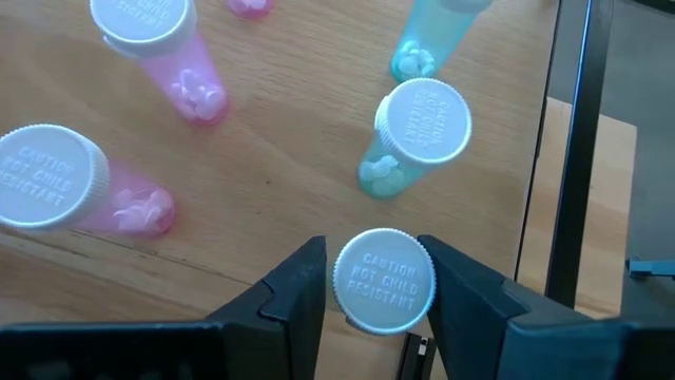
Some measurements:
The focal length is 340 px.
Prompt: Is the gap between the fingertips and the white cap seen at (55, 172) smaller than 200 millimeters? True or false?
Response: true

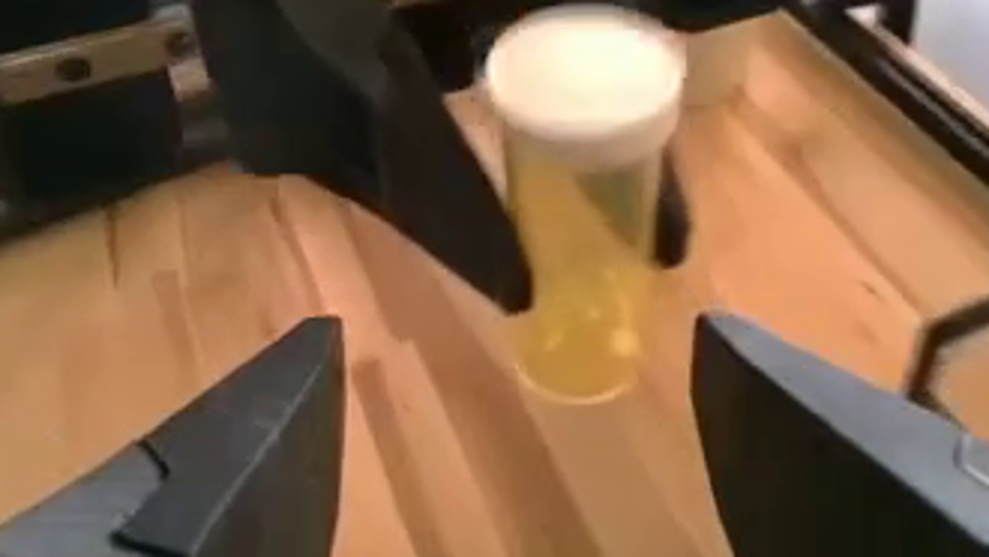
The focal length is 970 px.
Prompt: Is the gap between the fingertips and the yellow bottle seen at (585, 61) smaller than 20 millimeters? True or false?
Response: false

